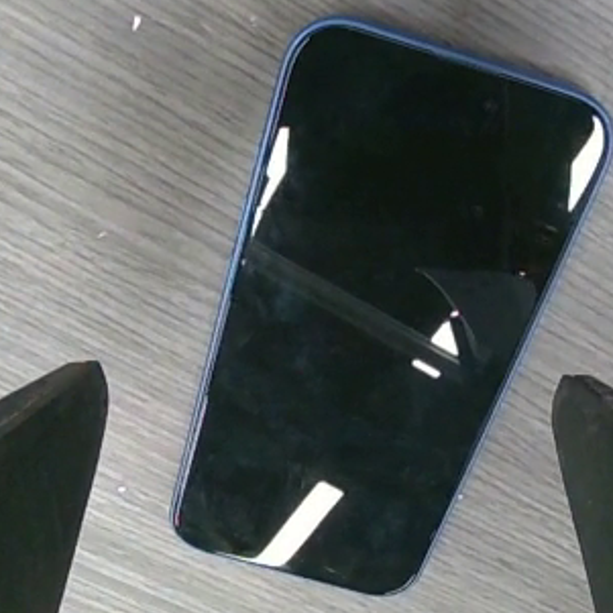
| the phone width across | 7.1 cm. |
